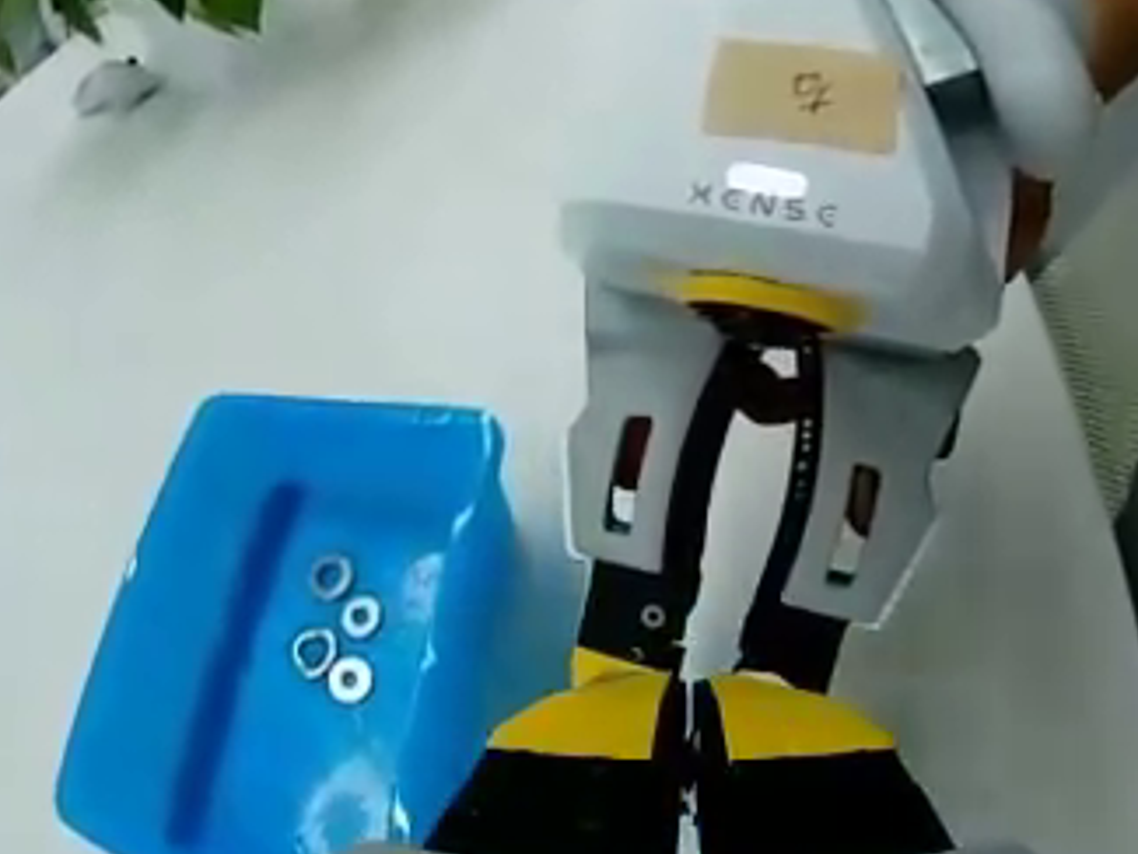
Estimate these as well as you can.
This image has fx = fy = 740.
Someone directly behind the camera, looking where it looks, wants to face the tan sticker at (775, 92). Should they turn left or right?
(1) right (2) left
1
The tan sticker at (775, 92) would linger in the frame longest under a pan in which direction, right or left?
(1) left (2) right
2
